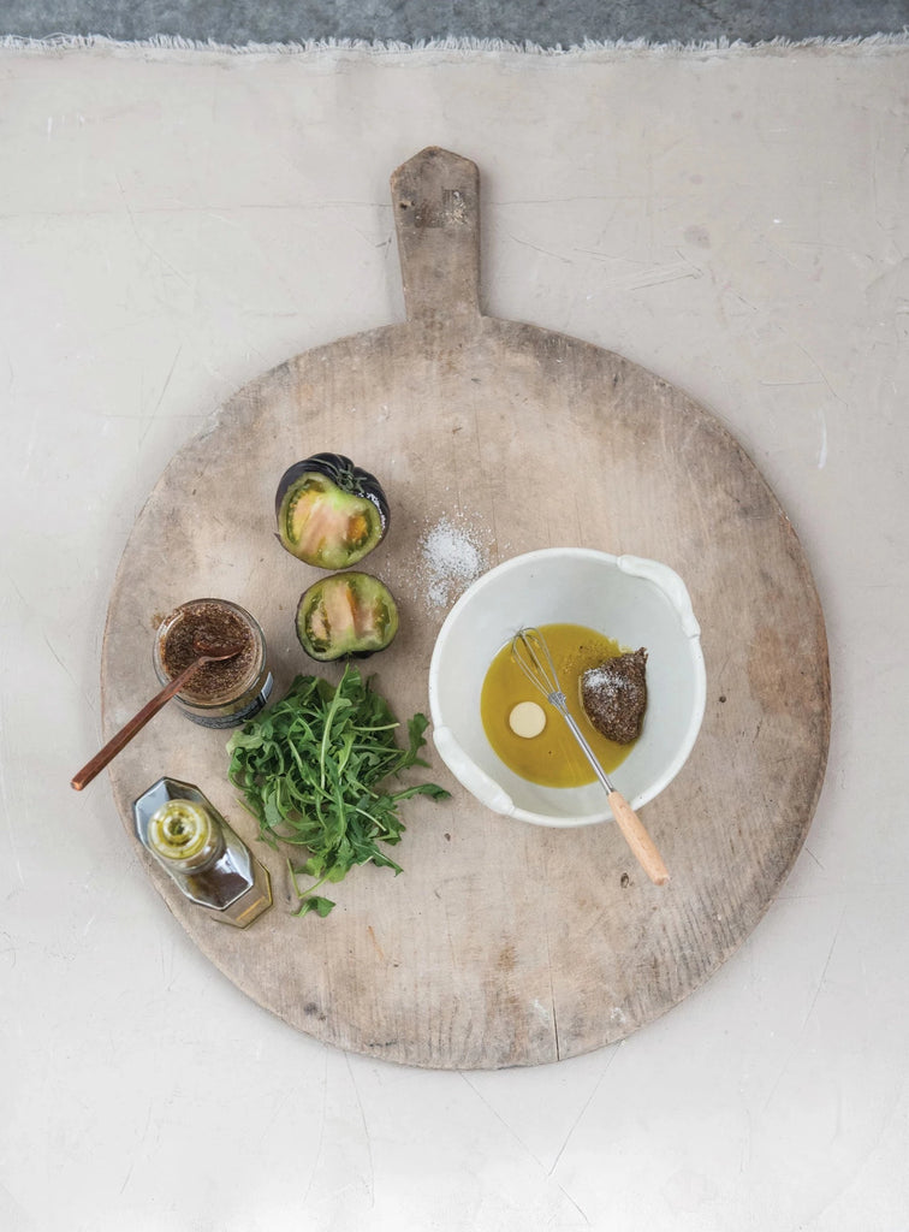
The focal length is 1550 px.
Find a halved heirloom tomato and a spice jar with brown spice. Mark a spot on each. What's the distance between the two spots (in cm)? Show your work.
Halved heirloom tomato: pixel (331, 511), depth ≈ 95.8 cm
Spice jar with brown spice: pixel (214, 679), depth ≈ 93.1 cm
Difference across the image ≈ 12.2 cm
Depth difference = 95.8 − 93.1 = 2.7 cm
Distance = √(difference across the image² + depth difference²) = √(12.2² + 2.7²) = 12.5 cm
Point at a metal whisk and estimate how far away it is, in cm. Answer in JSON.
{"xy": [556, 698], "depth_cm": 96.8}
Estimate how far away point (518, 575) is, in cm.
93.3
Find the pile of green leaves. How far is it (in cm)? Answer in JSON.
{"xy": [327, 776], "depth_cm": 93.3}
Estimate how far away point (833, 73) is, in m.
1.11
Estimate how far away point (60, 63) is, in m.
1.11
